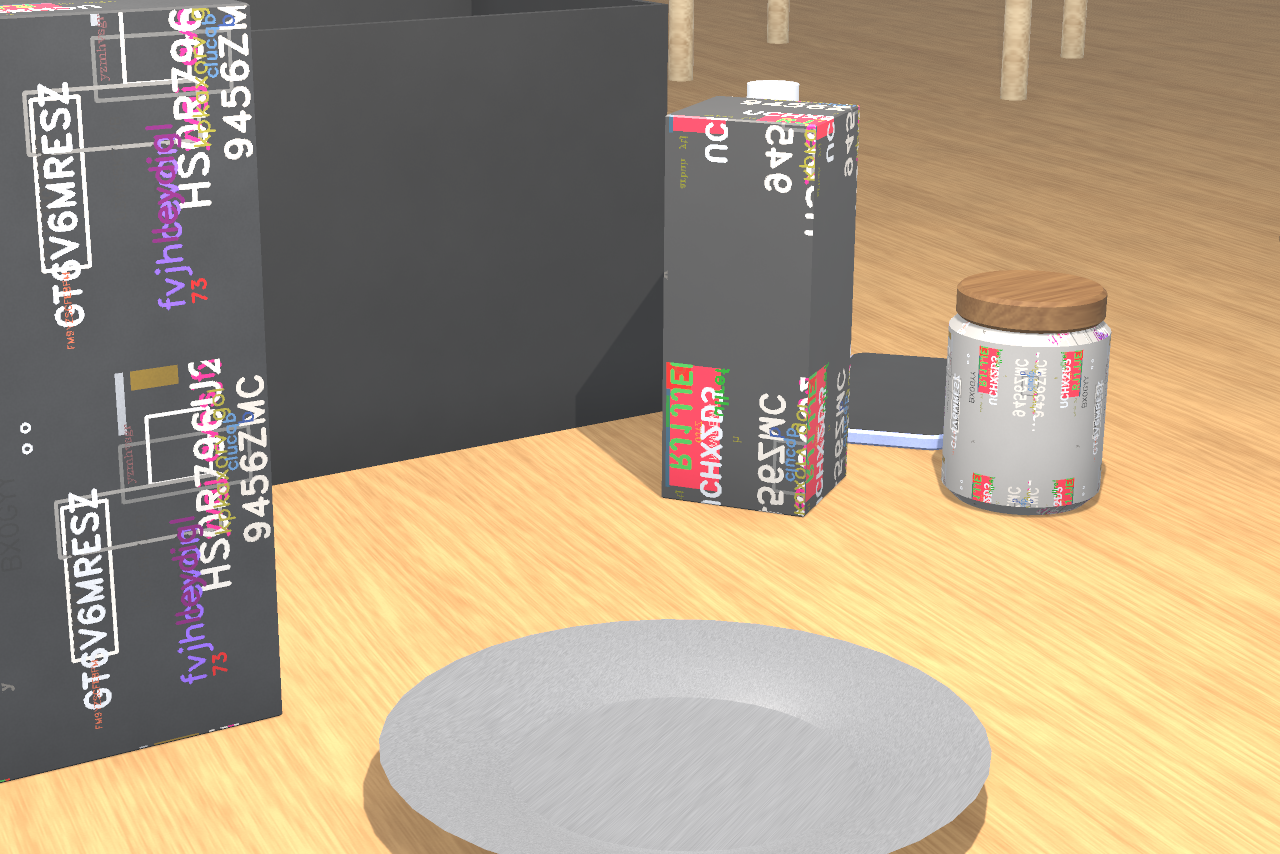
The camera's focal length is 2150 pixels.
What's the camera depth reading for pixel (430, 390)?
About 108.9 cm.
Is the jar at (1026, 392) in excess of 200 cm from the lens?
No.
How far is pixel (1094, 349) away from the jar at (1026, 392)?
About 3.8 cm.
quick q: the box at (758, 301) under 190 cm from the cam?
Yes.
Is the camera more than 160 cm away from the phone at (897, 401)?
No.
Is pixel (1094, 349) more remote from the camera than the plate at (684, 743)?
Yes.
